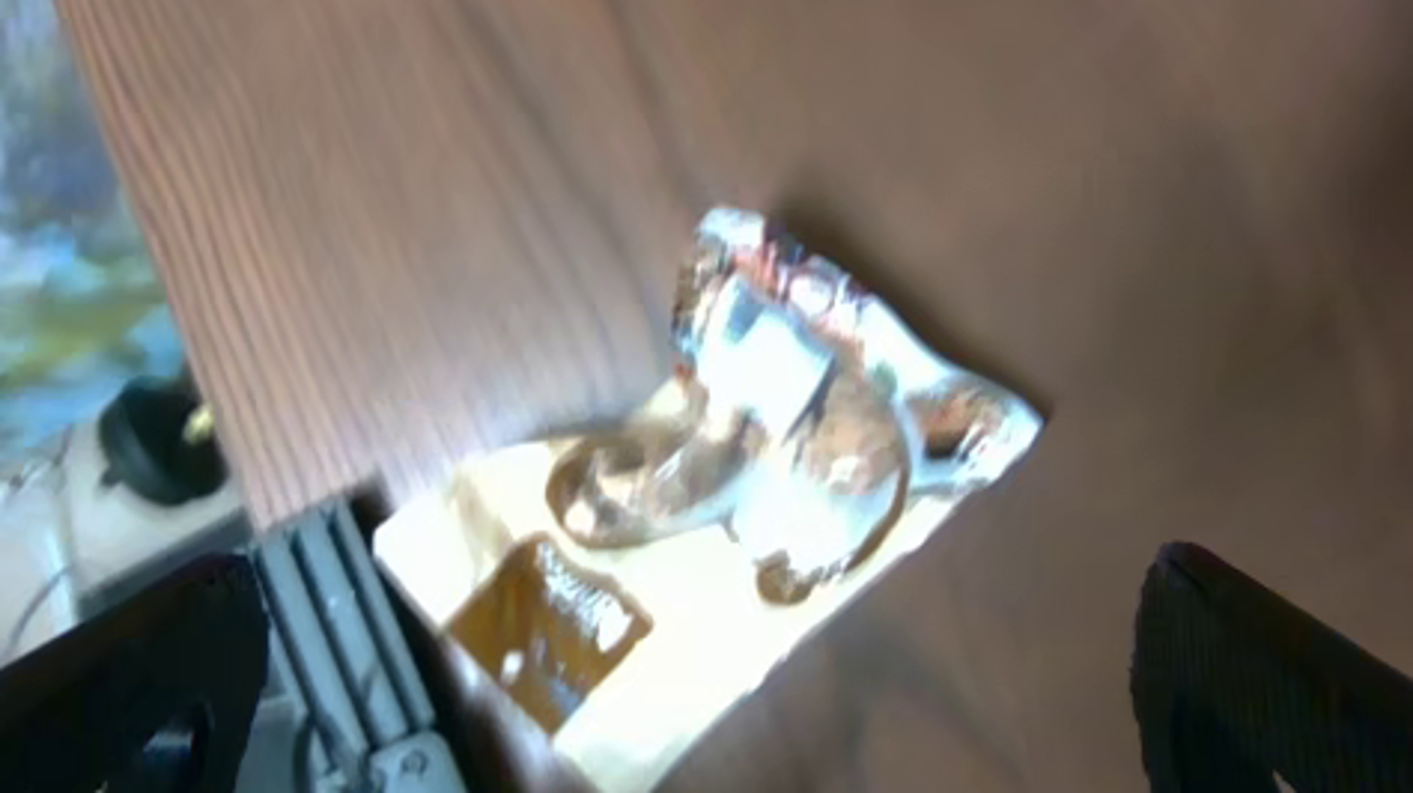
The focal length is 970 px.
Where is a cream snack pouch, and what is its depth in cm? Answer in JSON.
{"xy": [627, 555], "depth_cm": 39.0}
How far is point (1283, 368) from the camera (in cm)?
37.2
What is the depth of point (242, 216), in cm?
46.4
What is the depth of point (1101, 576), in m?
0.376
